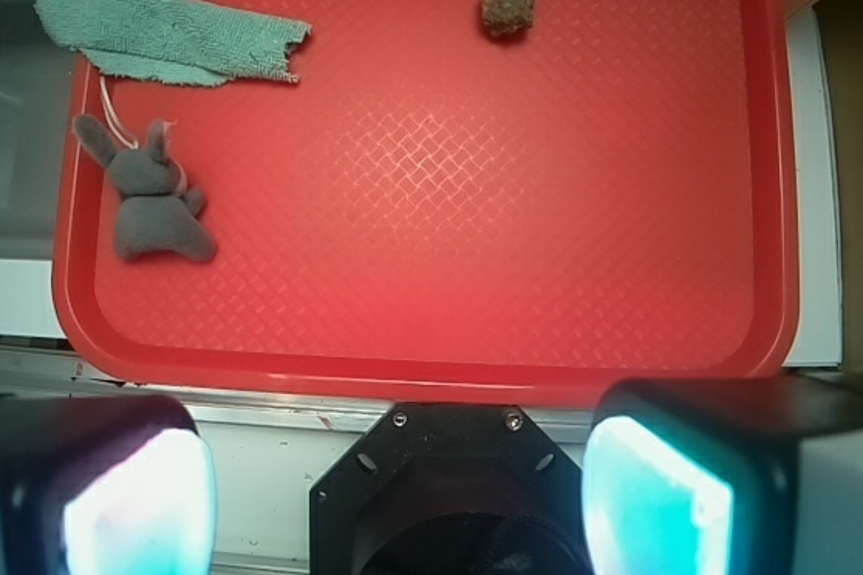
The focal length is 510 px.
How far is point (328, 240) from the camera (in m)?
0.287
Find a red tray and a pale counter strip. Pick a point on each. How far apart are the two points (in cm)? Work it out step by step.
Red tray: at (421, 367), depth: about 27.5 cm
Pale counter strip: at (299, 413), depth: about 28.2 cm
Difference in the image plane: about 7.3 cm
Depth difference = 28.2 - 27.5 = 0.7 cm
Distance = sqrt(difference in the image plane^2 + depth difference^2) = sqrt(7.3^2 + 0.7^2) = 7.3 cm
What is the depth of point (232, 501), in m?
0.281
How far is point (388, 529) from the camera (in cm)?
20.2
